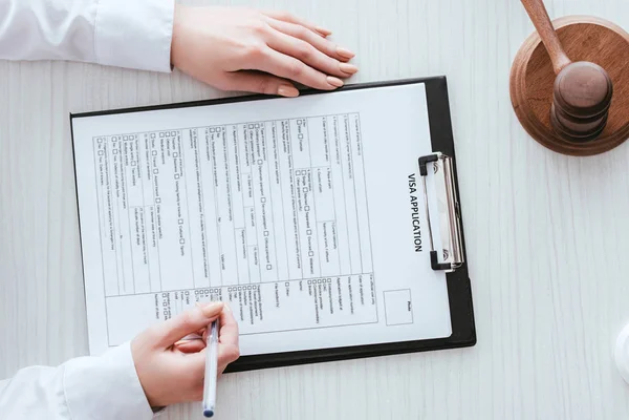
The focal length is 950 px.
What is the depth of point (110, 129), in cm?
80.6
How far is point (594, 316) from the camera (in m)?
0.80
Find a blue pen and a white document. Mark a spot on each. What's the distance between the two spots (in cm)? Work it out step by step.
Blue pen: pixel (211, 371), depth ≈ 73.7 cm
White document: pixel (261, 219), depth ≈ 80.3 cm
Offset in the image plane ≈ 12.1 cm
Depth offset = 80.3 - 73.7 = 6.6 cm
Distance = sqrt(offset in the image plane^2 + depth offset^2) = sqrt(12.1^2 + 6.6^2) = 13.8 cm
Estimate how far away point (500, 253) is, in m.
0.80
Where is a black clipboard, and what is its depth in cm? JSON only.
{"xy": [454, 278], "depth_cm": 79.5}
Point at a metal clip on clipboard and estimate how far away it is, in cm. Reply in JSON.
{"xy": [443, 212], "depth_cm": 78.5}
